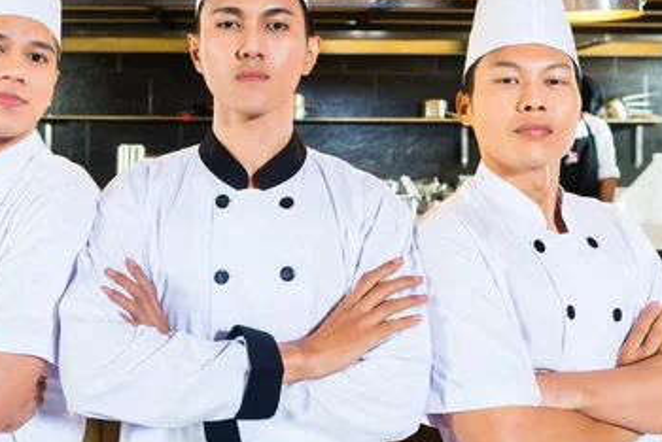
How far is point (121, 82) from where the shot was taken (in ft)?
20.0

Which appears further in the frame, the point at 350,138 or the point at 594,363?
the point at 350,138

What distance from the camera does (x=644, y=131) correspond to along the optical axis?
6517 mm

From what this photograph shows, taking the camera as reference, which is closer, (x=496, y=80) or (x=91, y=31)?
(x=496, y=80)

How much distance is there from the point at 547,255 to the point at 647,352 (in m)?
0.20

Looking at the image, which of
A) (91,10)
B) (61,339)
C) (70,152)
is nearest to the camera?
(61,339)

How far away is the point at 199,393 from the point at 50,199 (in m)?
0.40

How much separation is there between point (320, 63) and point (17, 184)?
464 cm

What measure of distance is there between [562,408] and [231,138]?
63 centimetres

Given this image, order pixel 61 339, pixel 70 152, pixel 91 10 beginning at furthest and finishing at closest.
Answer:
pixel 70 152 → pixel 91 10 → pixel 61 339

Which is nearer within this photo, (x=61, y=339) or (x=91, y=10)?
(x=61, y=339)

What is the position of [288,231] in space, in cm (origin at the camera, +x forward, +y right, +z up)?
(156, -6, -2)

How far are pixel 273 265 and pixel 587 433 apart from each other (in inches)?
20.1

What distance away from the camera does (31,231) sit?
1527 mm

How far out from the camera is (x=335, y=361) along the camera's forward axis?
4.74ft

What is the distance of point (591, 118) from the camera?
17.4 feet

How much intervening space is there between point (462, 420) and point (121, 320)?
51 cm

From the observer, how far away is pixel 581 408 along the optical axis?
1.54m

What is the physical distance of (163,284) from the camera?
1547 mm

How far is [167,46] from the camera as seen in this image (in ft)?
19.4

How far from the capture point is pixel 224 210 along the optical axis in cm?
156

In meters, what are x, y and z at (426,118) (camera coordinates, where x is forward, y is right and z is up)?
(6.04, 0.55, 0.60)

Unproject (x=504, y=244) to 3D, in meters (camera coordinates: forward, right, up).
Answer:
(1.65, 0.27, -0.04)
